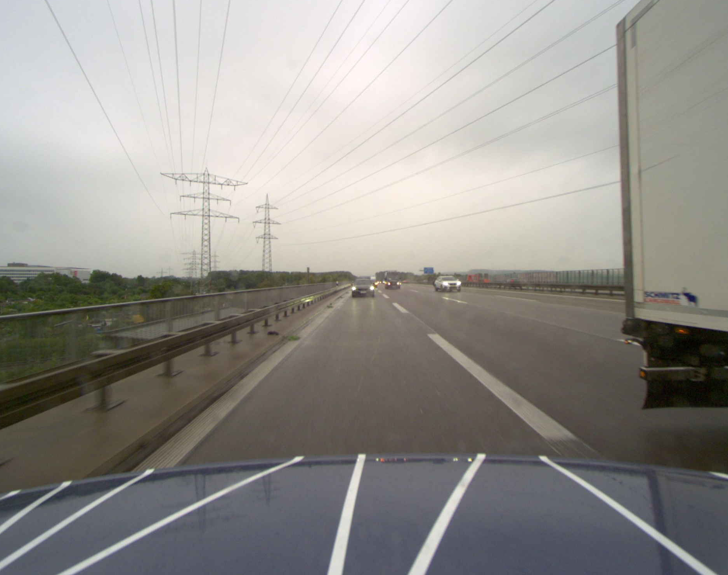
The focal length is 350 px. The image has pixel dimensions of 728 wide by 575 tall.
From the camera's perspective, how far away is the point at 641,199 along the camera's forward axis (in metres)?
3.13

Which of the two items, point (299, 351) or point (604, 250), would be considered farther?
point (299, 351)

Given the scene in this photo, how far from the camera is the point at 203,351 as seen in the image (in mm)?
5753

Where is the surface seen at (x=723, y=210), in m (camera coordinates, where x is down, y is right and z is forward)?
(-0.53, 2.47, 2.43)

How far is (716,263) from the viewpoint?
2524mm

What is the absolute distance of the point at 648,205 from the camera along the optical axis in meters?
3.05

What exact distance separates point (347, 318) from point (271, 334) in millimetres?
4894

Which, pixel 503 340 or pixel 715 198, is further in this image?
pixel 503 340

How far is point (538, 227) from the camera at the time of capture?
4.98 m

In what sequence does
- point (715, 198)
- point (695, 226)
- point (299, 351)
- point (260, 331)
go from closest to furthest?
point (715, 198) → point (695, 226) → point (299, 351) → point (260, 331)

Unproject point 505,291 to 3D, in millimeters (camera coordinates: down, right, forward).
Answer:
(409, 13676, 34609)

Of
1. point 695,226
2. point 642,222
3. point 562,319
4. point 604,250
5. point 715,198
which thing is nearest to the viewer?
point 715,198

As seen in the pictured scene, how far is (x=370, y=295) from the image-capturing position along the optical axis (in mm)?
30885

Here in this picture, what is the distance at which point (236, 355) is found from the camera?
7.28 meters

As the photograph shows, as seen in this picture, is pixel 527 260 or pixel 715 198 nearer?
pixel 715 198

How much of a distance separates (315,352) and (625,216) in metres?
6.23

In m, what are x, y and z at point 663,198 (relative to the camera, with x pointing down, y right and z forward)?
(-0.74, 2.47, 2.93)

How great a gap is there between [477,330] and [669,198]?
27.9 ft

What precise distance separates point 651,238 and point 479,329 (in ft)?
27.5

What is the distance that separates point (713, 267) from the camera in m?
2.56

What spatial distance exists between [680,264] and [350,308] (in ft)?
54.5

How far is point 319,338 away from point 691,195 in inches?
326

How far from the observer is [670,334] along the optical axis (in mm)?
2910
